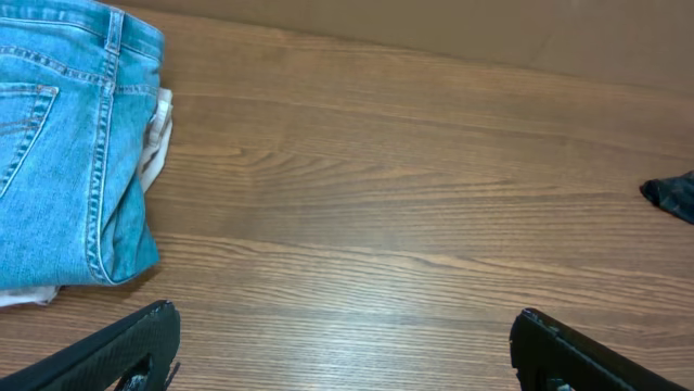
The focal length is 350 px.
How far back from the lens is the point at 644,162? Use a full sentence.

The distance from the camera to the point at 644,162 is 0.553m.

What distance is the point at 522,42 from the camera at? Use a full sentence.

Seen from the camera, the point at 522,42 lies at a depth of 0.587m.

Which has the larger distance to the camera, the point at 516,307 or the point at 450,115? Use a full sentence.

Comparing how far the point at 516,307 and the point at 450,115 are from the camera, the farther is the point at 450,115.

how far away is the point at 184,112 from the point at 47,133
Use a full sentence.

The segment joining the point at 47,133 and the point at 184,112 has a length of 0.174m.

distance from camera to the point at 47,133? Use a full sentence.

Measured from the camera, the point at 47,133 is 0.303m away.

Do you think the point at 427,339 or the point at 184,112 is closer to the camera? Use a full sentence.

Of the two, the point at 427,339 and the point at 184,112, the one nearest the camera is the point at 427,339.

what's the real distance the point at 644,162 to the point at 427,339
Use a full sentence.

Taking depth into account, the point at 644,162 and the point at 427,339 are 0.477m apart.

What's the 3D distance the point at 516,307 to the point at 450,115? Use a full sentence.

Measured point to point, the point at 516,307 and the point at 450,115 are 0.289m apart.

